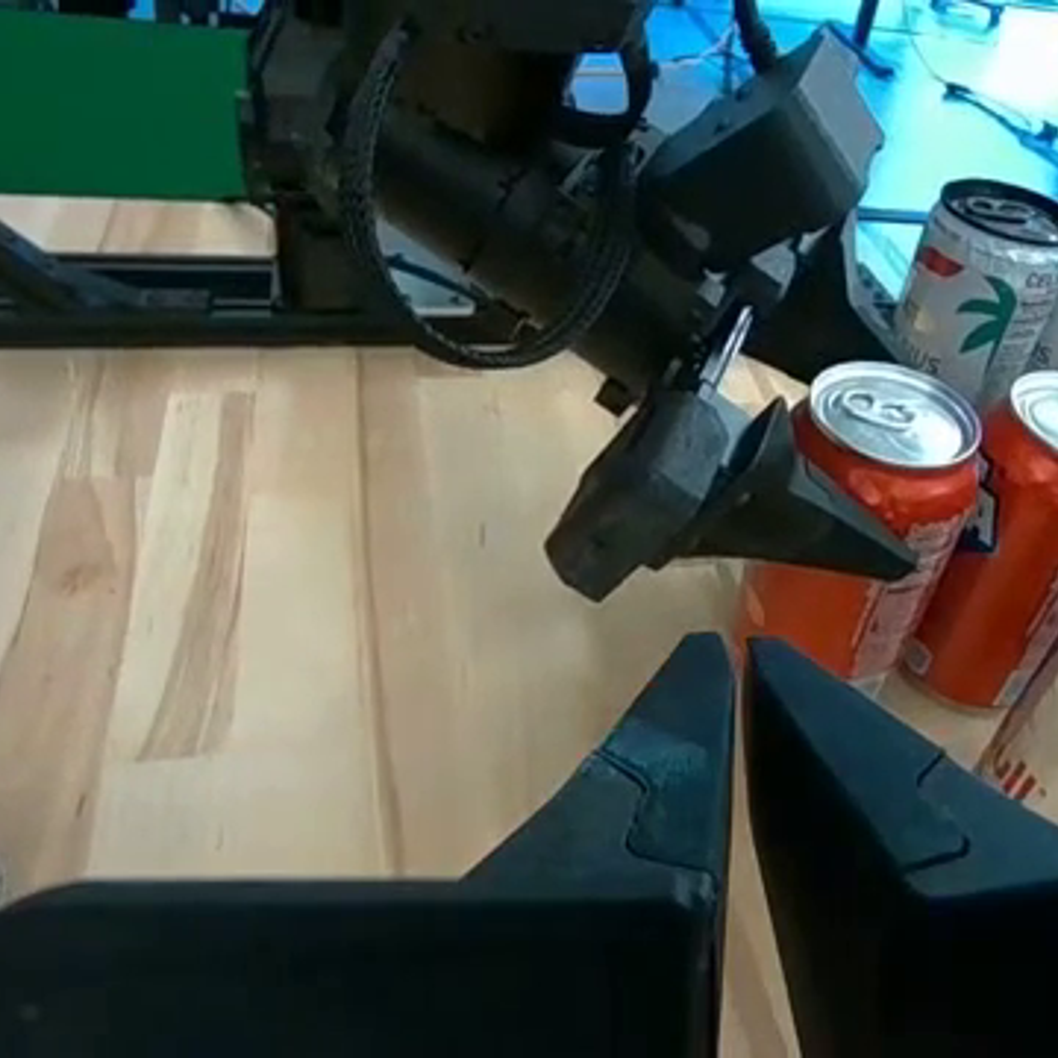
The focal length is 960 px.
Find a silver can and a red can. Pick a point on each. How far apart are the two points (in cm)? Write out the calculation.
Silver can: at (994, 263), depth ≈ 34.4 cm
Red can: at (889, 427), depth ≈ 29.6 cm
Offset in the image plane ≈ 8.1 cm
Depth offset = 34.4 - 29.6 = 4.8 cm
Distance = √(offset in the image plane² + depth offset²) = √(8.1² + 4.8²) = 9.4 cm
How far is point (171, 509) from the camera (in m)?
0.450
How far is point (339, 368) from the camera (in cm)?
55.5
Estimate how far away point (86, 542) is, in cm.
42.6
